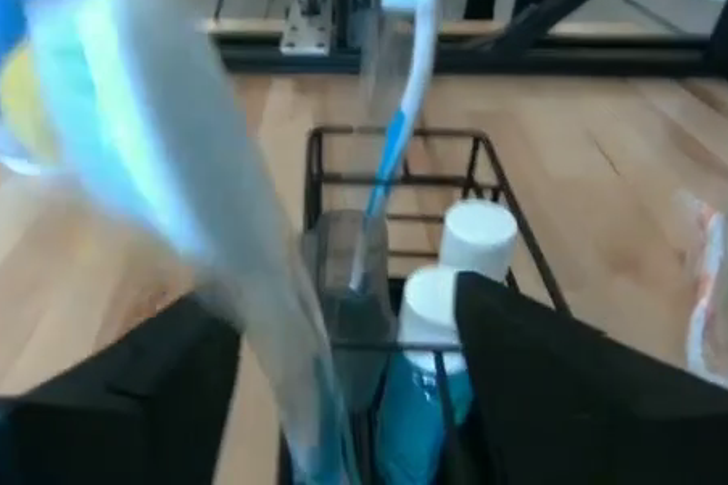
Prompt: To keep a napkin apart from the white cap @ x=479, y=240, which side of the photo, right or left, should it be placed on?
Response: left

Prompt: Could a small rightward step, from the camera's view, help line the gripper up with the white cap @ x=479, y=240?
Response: yes

